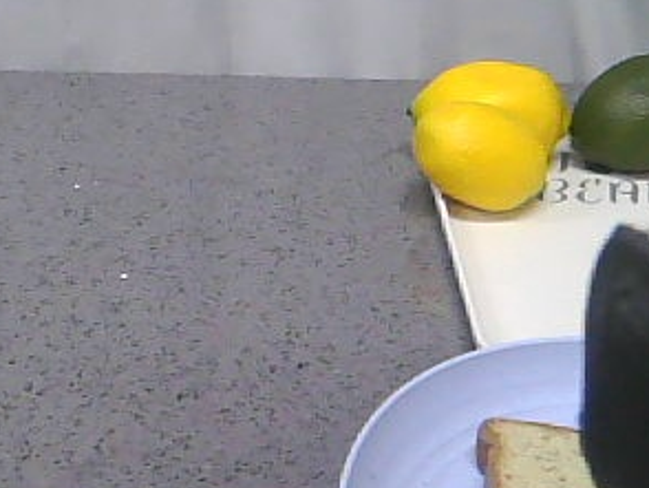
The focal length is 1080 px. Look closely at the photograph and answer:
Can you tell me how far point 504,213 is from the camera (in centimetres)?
61.2

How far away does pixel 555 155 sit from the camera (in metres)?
0.678

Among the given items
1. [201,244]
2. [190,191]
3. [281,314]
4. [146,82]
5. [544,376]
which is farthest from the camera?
[146,82]

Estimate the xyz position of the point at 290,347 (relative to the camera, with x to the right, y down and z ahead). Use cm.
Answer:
(-1.6, 4.7, 50.1)

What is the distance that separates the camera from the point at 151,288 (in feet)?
1.762

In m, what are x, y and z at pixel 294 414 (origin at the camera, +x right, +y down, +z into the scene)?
(-0.013, 0.070, 0.463)

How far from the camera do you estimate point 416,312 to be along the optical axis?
1.742ft

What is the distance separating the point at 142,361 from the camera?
0.487m

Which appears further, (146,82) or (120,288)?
(146,82)

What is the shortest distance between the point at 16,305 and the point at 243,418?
0.445 feet

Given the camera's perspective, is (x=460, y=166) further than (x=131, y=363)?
Yes

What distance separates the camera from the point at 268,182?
2.096 ft

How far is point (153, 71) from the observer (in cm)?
78.3

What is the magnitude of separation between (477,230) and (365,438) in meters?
0.216

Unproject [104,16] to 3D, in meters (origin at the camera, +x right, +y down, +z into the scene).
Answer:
(-0.157, -0.162, 0.754)

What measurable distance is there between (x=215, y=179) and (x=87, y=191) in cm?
7.6

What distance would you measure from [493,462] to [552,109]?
0.901 feet

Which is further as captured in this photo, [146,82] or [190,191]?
[146,82]

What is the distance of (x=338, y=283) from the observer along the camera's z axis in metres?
0.549

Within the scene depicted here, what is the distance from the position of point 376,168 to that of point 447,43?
16.7 centimetres

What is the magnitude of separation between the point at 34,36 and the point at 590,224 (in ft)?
1.341

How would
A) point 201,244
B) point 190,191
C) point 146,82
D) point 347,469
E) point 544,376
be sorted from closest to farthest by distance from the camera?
1. point 347,469
2. point 544,376
3. point 201,244
4. point 190,191
5. point 146,82

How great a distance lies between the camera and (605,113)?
0.638 m
